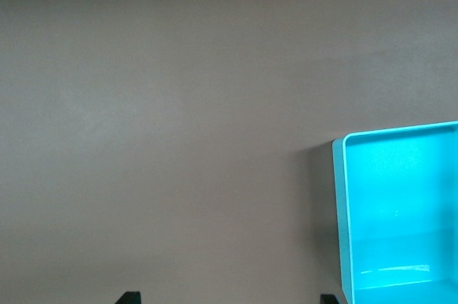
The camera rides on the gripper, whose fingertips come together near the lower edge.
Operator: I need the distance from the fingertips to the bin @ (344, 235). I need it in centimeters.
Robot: 40.1 centimeters.
